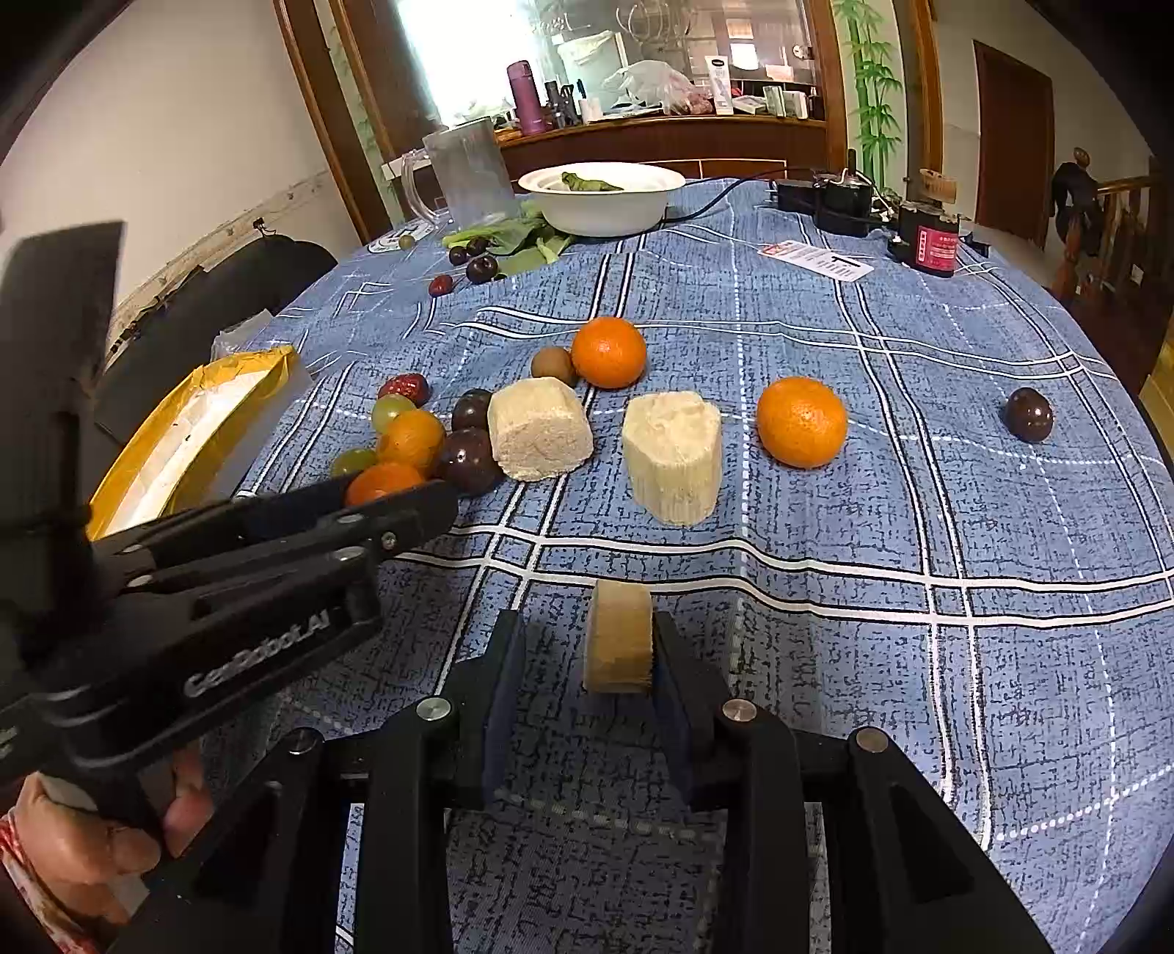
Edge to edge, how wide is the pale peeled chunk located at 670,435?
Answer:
Around 3.1cm, I'd say.
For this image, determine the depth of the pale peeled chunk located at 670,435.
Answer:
It's 13.7cm away.
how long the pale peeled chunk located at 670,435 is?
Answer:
Best guess, 4.4cm.
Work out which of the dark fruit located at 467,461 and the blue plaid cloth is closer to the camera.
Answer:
It's the blue plaid cloth.
